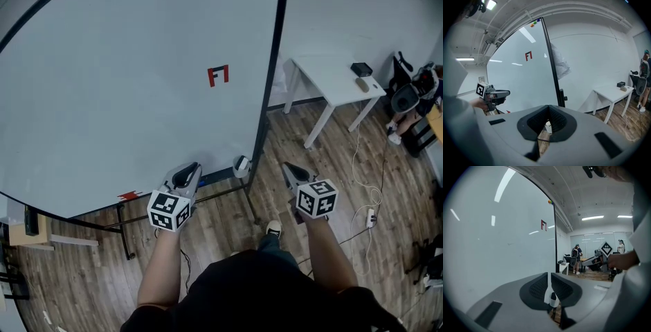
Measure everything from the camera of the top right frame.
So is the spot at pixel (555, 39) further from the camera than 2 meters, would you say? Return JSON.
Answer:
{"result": false}
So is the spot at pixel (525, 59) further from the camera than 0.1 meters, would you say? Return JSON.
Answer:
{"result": true}
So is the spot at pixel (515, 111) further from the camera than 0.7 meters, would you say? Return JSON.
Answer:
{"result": false}
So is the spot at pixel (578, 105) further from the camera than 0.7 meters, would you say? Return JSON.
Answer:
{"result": true}
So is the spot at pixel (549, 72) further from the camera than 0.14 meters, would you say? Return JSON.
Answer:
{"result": true}
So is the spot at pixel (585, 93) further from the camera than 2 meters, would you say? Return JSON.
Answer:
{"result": false}
